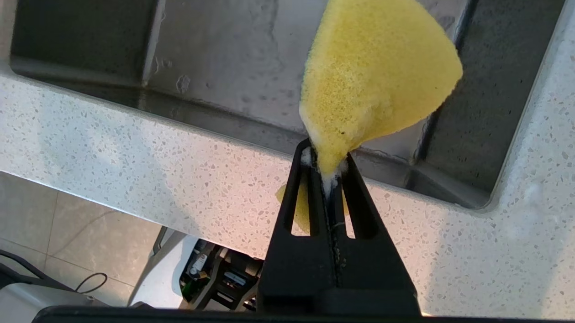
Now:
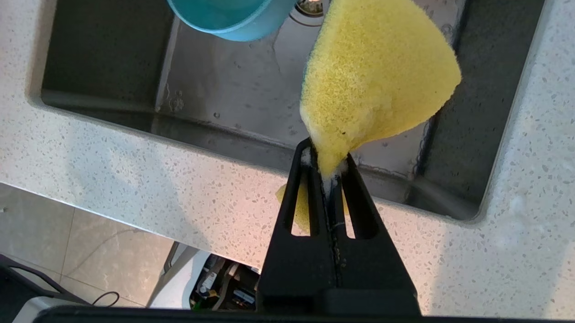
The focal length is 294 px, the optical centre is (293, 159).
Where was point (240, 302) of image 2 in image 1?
[231, 284]
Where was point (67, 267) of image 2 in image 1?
[53, 247]
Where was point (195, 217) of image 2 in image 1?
[186, 201]
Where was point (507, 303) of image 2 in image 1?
[514, 294]
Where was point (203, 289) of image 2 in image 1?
[193, 271]
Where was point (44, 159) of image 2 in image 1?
[15, 135]
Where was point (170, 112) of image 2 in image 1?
[159, 87]
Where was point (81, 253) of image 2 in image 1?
[67, 234]
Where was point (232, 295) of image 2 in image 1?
[223, 277]
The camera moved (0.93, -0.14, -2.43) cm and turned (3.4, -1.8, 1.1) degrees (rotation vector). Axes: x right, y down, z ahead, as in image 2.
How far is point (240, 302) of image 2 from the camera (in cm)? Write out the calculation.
Match in image 1: (231, 284)
Lens distortion: small
With the camera's turn undone = (231, 284) rotated by (-3.4, 1.8, -1.1) degrees = (242, 305)
Parallax in y = 305 - 302 = 3 px, too small to triangulate
Depth ≈ 98.7 cm
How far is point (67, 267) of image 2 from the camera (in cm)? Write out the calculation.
Match in image 1: (53, 247)
Lens distortion: small
With the camera's turn undone = (53, 247) rotated by (-3.4, 1.8, -1.1) degrees = (65, 268)
Parallax in x = 65 - 67 = -2 px, too small to triangulate
Depth ≈ 140.3 cm
